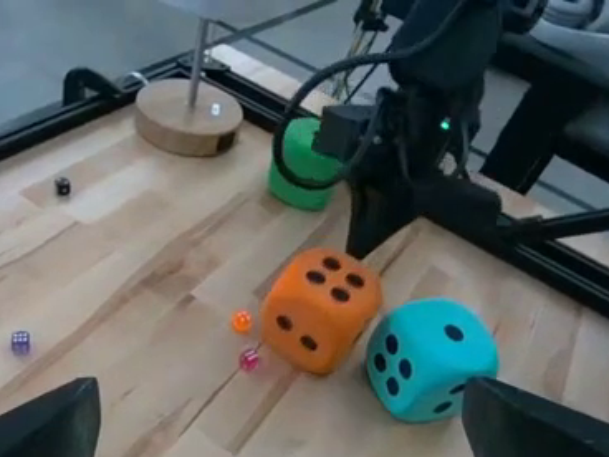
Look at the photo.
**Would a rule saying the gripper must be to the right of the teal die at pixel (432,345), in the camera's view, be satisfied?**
no

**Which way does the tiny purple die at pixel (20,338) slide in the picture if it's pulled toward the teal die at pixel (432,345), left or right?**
right

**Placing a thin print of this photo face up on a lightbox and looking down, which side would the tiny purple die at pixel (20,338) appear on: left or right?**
left

